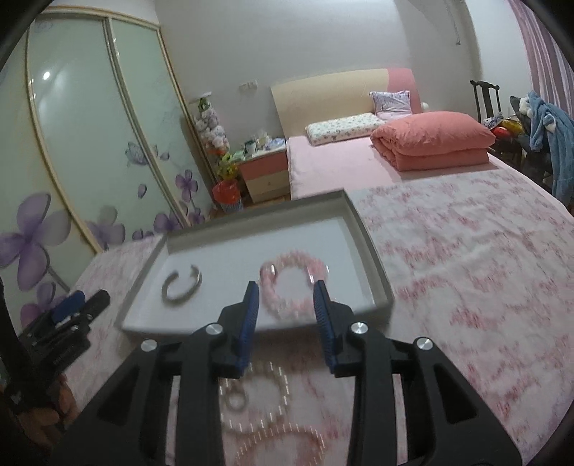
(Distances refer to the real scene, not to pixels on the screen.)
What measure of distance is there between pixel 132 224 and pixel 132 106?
84.4cm

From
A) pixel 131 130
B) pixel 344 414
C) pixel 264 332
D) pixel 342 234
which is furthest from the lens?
pixel 131 130

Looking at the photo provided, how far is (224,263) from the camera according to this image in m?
0.307

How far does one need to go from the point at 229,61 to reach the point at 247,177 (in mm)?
1221

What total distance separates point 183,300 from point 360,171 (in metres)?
1.110

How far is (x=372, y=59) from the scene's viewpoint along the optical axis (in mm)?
1541

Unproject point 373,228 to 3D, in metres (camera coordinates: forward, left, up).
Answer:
(0.283, -0.119, 0.008)

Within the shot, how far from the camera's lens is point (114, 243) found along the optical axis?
0.931 metres

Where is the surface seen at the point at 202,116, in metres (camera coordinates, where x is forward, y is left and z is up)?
(1.748, 0.777, 1.097)

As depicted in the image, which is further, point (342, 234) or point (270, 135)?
point (270, 135)

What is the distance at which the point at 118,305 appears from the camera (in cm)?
28.8

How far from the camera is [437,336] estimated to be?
143mm

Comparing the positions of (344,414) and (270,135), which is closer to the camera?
(344,414)

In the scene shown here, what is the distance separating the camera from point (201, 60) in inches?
61.61

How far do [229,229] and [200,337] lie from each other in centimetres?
29.3

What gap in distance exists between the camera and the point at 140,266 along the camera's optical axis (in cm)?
37.3

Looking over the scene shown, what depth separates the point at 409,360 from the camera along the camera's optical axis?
6.2cm
